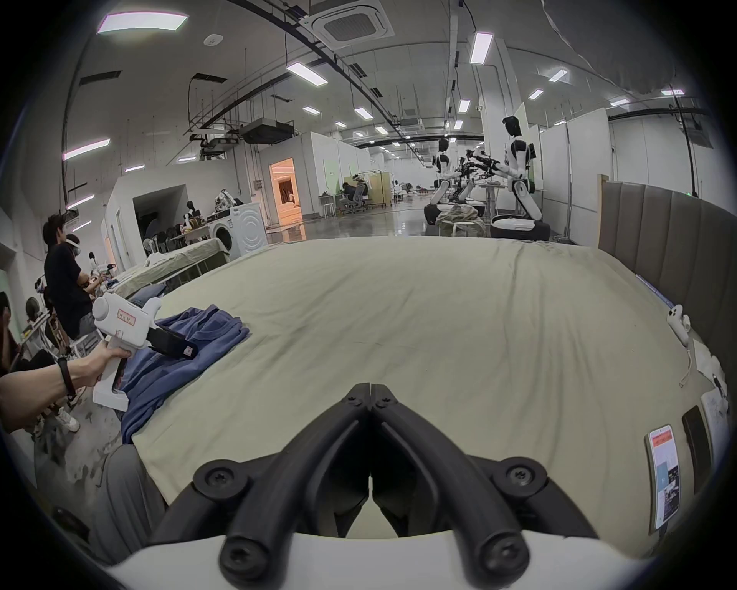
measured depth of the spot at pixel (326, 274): 25.7 in
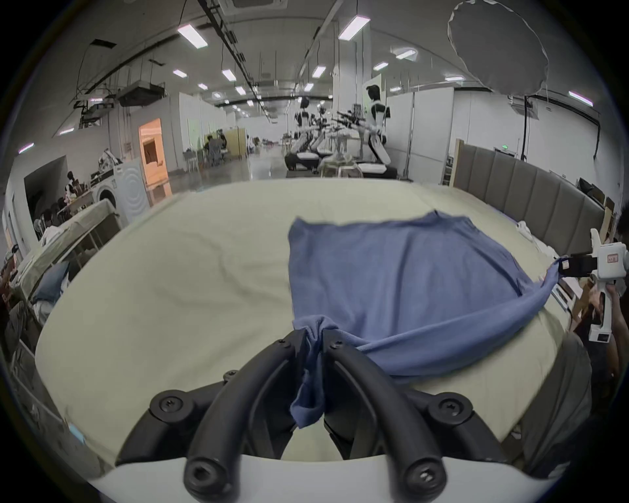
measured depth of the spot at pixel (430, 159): 95.5 in
